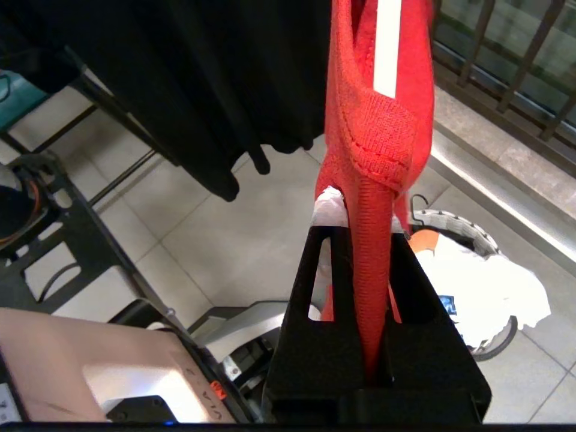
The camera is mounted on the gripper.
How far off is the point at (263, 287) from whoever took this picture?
1.26 metres.
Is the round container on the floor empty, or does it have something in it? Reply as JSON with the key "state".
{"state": "has something in it"}
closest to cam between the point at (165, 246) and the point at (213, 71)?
The point at (213, 71).
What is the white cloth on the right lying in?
A round basket on the floor
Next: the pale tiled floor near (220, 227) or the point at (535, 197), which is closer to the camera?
The point at (535, 197).
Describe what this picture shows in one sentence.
A black gripper holds a red garment with a white stripe above a tiled floor, with dark fabric hanging nearby and a basket of laundry below.
